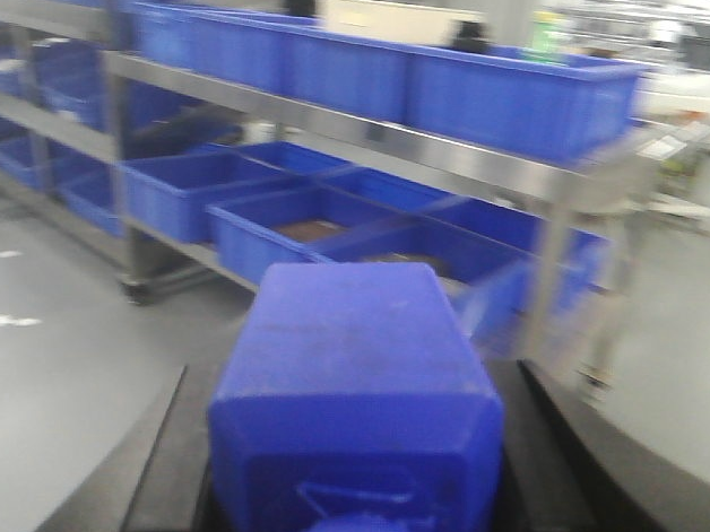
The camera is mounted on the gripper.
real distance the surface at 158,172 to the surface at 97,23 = 507 millimetres.
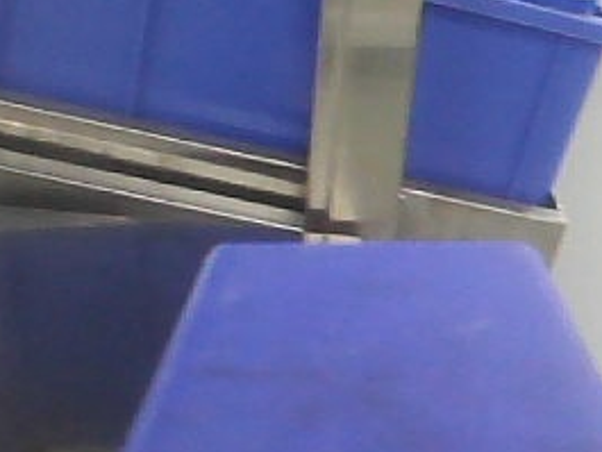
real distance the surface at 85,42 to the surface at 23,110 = 64 millimetres.
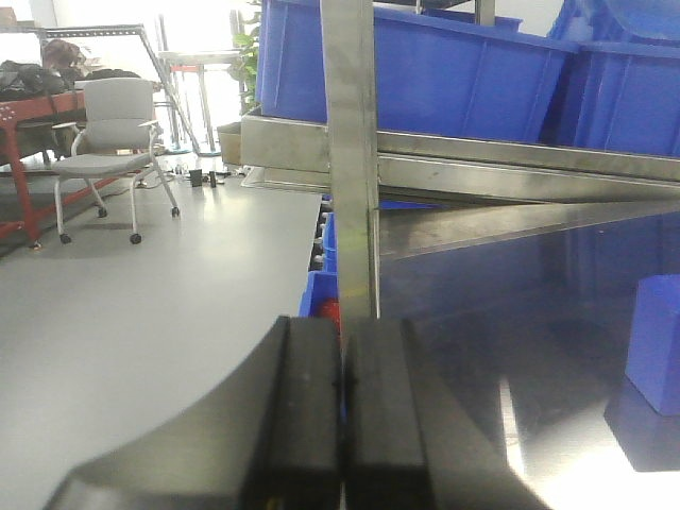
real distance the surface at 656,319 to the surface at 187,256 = 2397 millimetres.
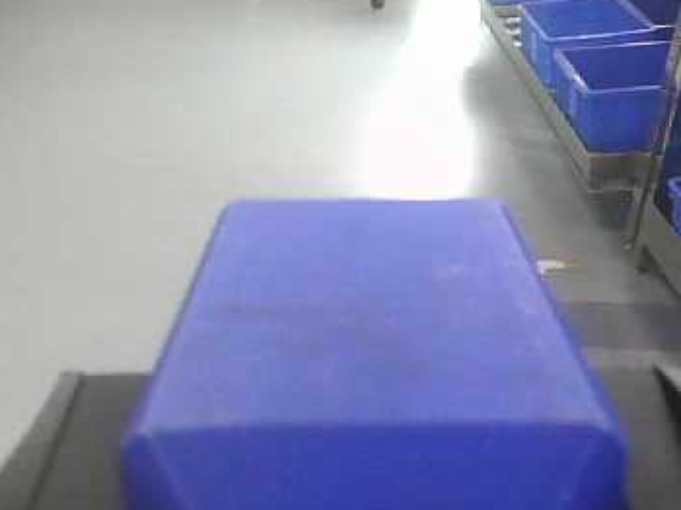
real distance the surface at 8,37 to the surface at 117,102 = 721 millimetres.
